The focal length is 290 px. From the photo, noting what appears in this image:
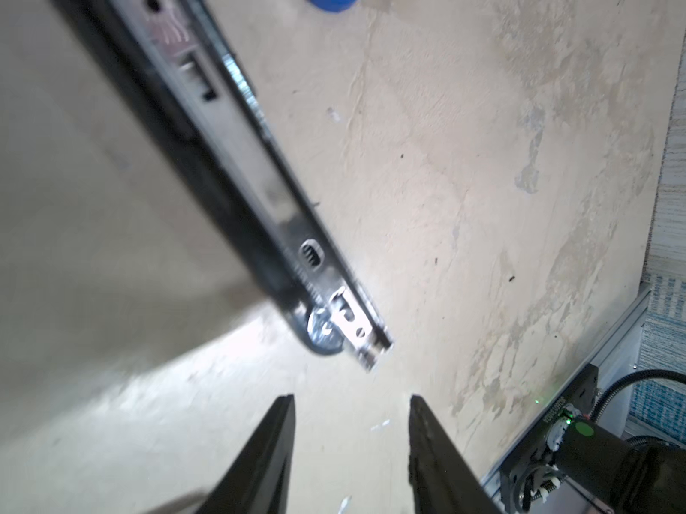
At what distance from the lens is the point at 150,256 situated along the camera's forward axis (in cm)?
10.0

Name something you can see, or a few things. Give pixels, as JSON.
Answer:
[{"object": "stapler", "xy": [239, 178]}]

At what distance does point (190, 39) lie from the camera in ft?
0.230

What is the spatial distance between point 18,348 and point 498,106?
0.239 meters

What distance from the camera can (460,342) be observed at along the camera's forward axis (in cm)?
20.7

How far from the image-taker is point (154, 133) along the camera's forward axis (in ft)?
0.300

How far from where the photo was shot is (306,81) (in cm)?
11.2

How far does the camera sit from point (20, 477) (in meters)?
0.096

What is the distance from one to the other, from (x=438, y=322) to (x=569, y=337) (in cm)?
23.4

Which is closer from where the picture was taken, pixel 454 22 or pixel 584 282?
pixel 454 22

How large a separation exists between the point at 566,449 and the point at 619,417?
1.239 feet

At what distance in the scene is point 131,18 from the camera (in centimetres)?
6.3

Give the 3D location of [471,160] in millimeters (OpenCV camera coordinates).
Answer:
(78, -55, 172)

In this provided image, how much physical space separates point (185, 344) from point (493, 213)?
19.2 centimetres

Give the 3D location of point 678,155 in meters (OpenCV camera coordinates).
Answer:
(0.466, -0.131, 0.385)

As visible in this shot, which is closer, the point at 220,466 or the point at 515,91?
the point at 220,466

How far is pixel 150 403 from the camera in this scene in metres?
0.110

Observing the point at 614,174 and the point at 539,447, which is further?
the point at 539,447
